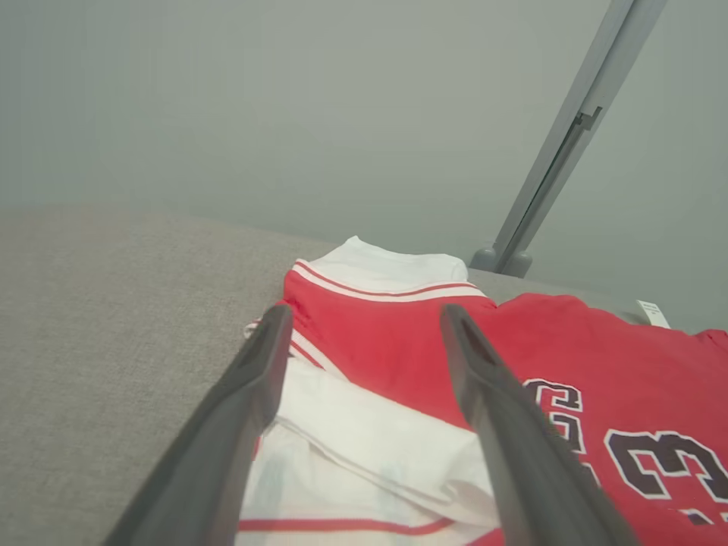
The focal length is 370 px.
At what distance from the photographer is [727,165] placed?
560 mm

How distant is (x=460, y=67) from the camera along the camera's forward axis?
0.481 metres

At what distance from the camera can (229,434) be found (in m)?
0.069

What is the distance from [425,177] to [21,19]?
1.806ft

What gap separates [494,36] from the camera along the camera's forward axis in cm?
45.8

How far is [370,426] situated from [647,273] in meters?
0.761

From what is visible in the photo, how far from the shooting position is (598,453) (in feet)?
0.667

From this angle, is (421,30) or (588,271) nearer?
(421,30)

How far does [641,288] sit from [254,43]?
80.4 centimetres

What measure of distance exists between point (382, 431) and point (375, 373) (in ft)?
0.146

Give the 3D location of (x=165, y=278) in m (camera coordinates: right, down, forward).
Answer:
(-0.141, 0.005, 0.267)

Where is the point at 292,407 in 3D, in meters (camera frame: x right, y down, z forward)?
(-0.033, 0.062, 0.173)

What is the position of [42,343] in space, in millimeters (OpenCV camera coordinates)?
(-178, 39, 205)

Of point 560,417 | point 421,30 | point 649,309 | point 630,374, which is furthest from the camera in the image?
point 421,30

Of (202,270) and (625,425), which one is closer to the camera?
(625,425)

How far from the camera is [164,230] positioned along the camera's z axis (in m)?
0.320

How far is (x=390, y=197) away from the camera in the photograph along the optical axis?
0.601 m

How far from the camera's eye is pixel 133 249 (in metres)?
0.289

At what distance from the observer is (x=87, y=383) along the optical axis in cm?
19.1

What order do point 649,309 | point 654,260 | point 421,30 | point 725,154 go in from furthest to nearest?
point 654,260 > point 725,154 > point 421,30 > point 649,309

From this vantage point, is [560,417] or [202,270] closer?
[560,417]

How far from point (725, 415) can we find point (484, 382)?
29.6 centimetres

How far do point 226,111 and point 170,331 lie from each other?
1.277 feet
